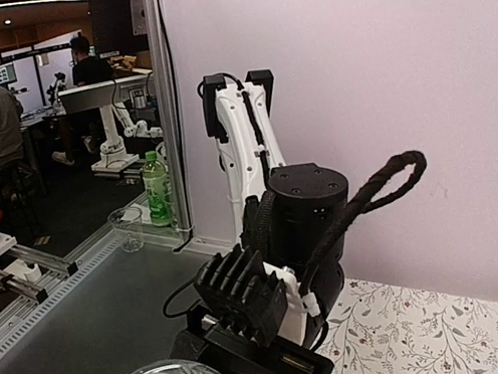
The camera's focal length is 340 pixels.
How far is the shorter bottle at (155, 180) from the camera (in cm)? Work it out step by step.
True size ≈ 20.3 cm
Opposite edges: (150, 152), (164, 225)
Apparent size = √((164 - 150)² + (225 - 152)²) = 74 px
Distance from the camera = focal length · true size / apparent size = 340 · 20.3 / 74 = 93.3 cm
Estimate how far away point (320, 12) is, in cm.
49.8
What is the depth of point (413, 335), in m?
0.52
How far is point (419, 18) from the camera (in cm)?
42.1
